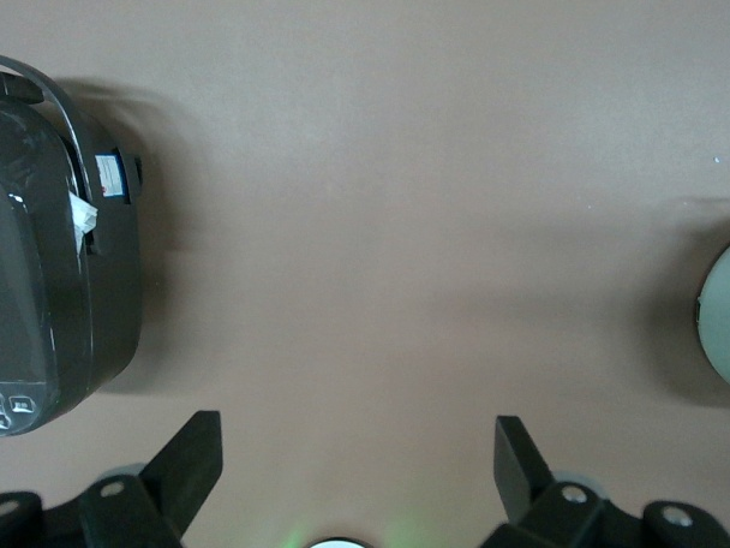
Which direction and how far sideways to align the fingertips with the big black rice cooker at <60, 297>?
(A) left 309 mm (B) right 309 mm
A

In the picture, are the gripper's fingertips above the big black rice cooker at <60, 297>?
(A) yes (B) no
B

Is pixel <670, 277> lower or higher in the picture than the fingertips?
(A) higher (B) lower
A

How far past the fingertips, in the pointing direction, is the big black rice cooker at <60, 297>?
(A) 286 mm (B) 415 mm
A

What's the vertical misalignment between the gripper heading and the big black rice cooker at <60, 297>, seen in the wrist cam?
up 5 mm

